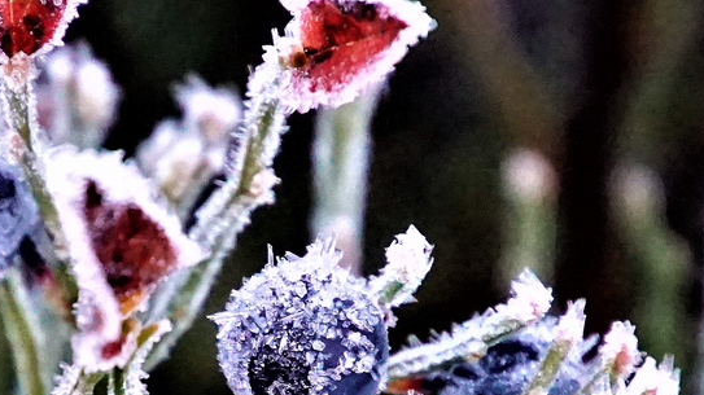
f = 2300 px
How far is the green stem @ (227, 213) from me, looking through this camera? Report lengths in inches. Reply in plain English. In this image, the depth of the green stem @ (227, 213) is roughly 3.8 inches.
